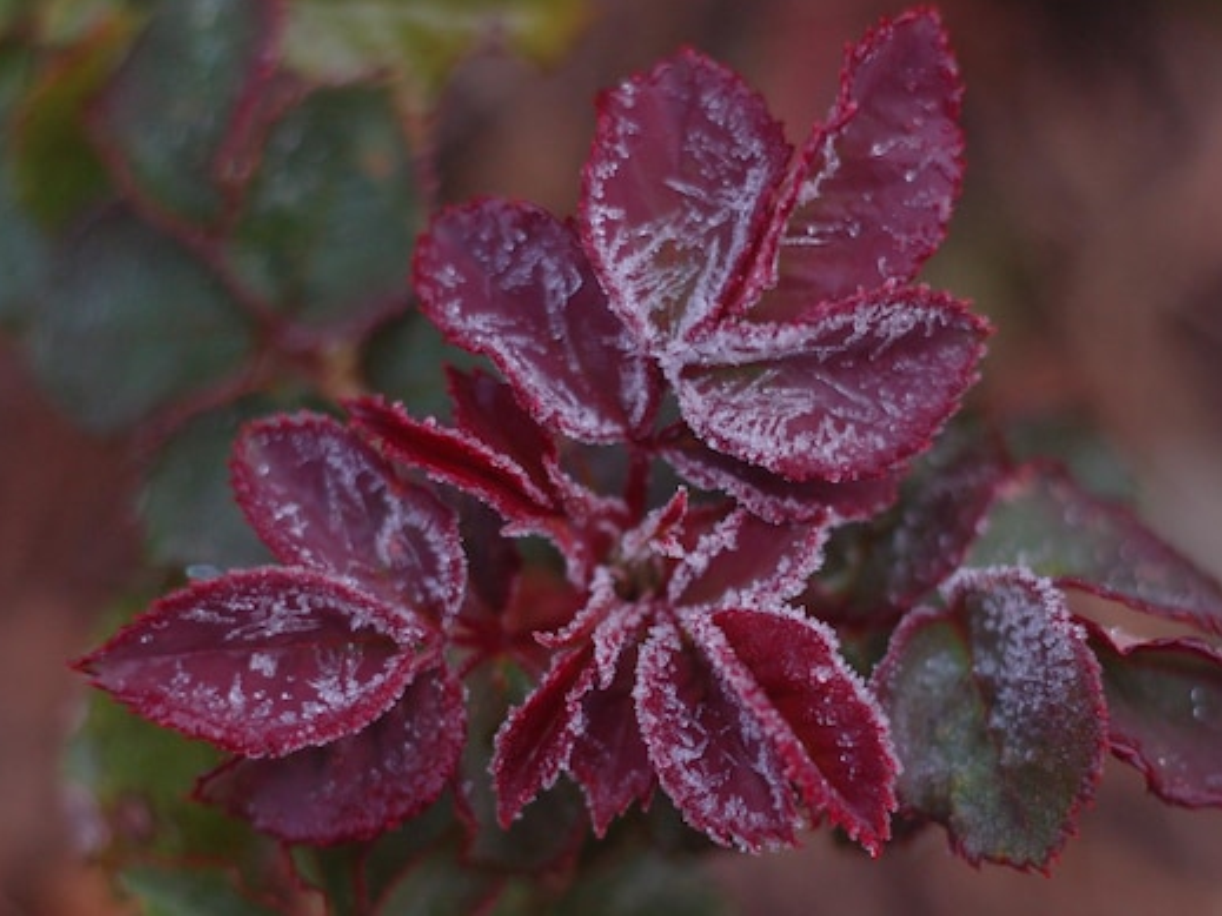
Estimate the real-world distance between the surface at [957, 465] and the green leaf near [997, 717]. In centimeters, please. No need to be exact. 4 cm
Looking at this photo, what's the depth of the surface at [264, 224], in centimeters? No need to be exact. 27 cm
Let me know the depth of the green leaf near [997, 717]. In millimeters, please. 209 mm
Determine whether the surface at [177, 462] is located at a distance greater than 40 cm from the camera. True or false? False
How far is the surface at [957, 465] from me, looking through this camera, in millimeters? 237 mm
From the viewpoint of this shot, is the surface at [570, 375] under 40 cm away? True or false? True
